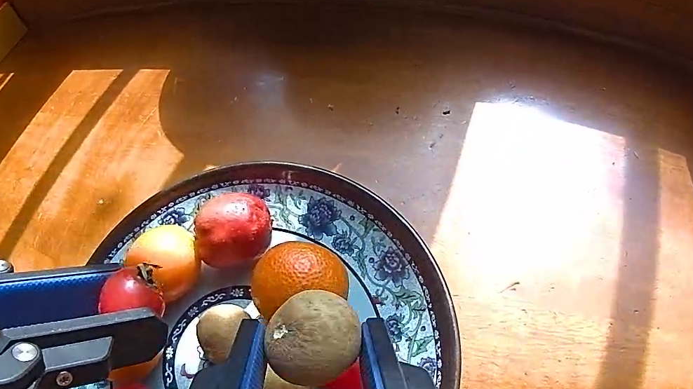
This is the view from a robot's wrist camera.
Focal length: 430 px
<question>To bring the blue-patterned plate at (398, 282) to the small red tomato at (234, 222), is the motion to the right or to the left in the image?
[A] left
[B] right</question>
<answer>[A]</answer>
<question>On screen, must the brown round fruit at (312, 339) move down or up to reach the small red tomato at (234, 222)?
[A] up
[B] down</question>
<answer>[A]</answer>
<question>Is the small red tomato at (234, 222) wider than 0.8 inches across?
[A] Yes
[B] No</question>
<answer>[A]</answer>
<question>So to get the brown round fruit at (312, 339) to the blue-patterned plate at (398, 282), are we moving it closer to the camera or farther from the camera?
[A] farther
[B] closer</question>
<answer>[A]</answer>
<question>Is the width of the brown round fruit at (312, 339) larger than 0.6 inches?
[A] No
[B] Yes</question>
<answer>[B]</answer>
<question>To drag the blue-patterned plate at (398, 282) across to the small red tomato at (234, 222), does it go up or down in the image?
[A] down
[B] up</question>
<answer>[B]</answer>
